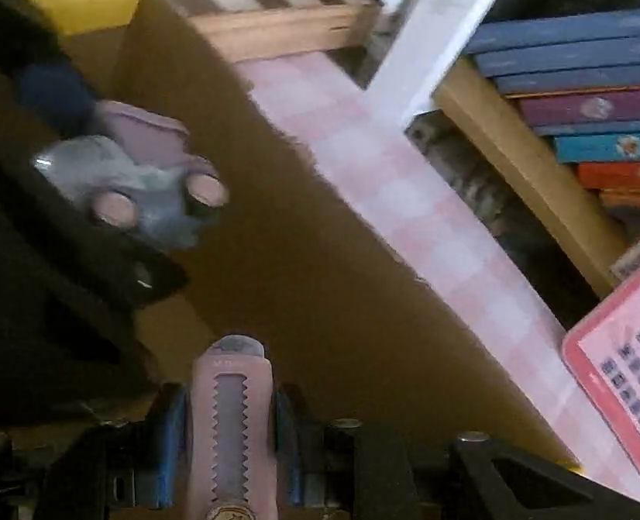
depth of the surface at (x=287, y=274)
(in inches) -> 8.0 inches from the camera.
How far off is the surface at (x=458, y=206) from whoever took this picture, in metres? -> 0.407 metres.
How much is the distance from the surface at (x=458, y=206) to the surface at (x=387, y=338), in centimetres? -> The distance is about 24.5 centimetres.
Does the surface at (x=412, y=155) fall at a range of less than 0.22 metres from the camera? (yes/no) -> No
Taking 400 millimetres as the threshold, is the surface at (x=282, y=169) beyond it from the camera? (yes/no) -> No
